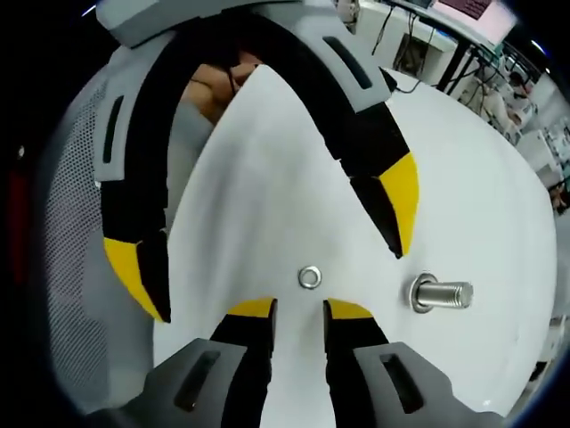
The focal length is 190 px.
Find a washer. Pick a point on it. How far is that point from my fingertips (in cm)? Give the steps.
Where the fingertips would meet: at (297, 304), depth ~ 12.5 cm
Washer: at (309, 277), depth ~ 14.5 cm
Ahead = object depth - fingertip depth = 14.5 - 12.5 = 2.0 cm
Right of the fingertips ~ 1.0 cm
Down from the fingertips ~ -1.4 cm
Total distance = sqrt(ahead**2 + right**2 + down**2) = sqrt(2.0**2 + 1.0**2 + (-1.4)**2) = 2.6 cm
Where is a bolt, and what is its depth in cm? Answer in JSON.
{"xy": [436, 295], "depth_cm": 9.8}
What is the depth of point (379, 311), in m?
0.134
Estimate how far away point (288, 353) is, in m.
0.126
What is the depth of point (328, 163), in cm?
17.5
